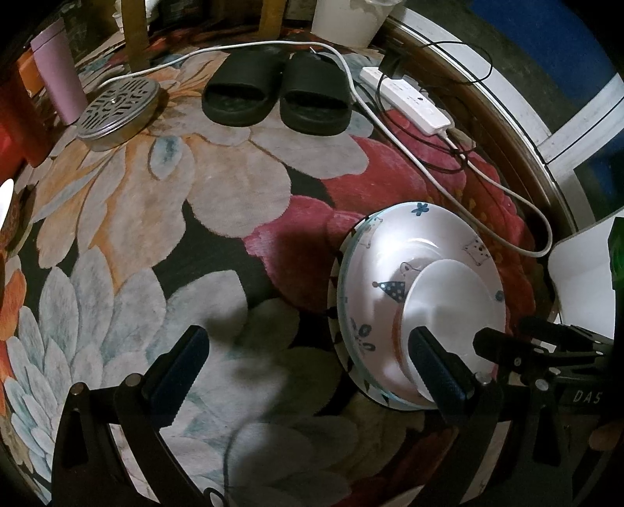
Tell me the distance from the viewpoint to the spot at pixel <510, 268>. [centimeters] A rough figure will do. ~29 centimeters
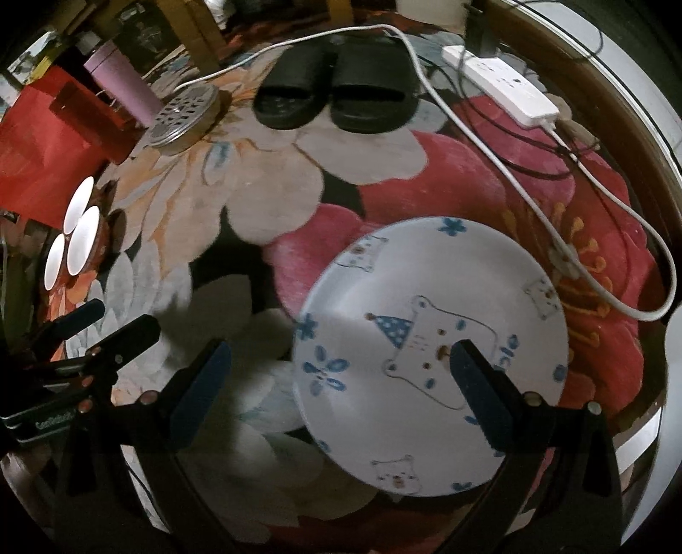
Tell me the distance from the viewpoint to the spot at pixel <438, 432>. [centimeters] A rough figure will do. ~15 centimeters
